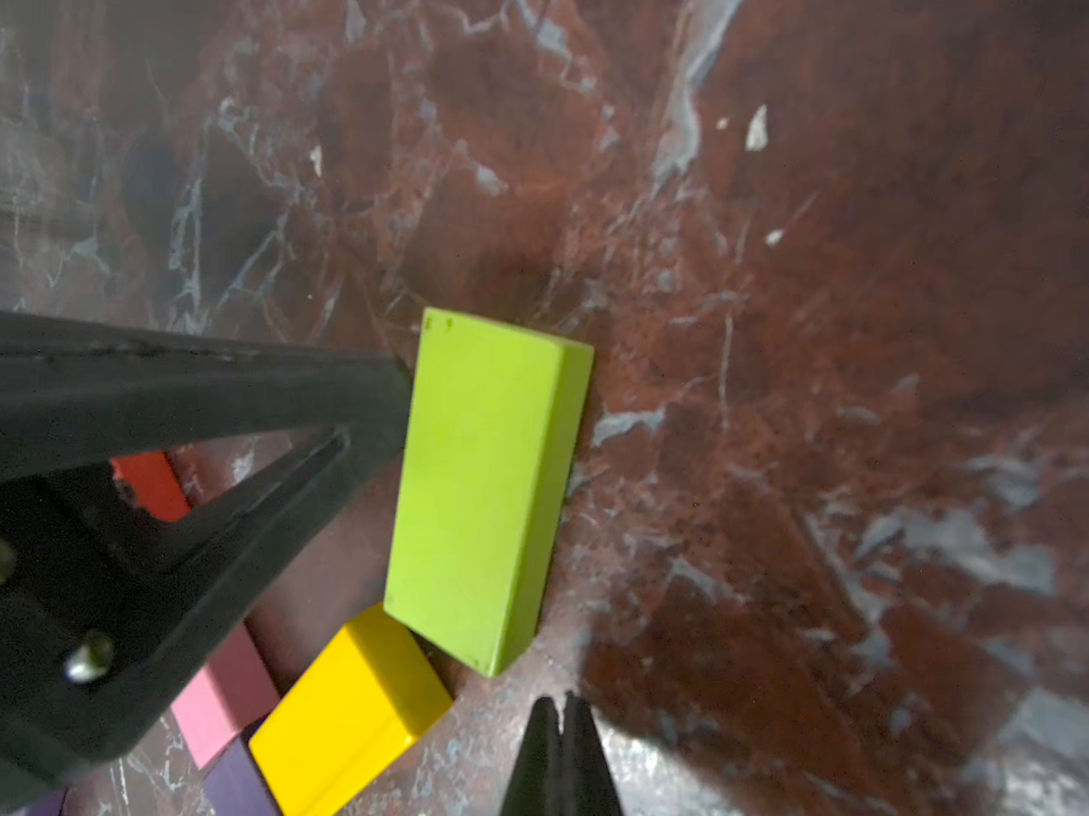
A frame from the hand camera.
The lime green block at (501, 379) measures 0.032 meters across.
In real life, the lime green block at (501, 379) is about 0.060 meters long.
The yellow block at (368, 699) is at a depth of 0.113 meters.
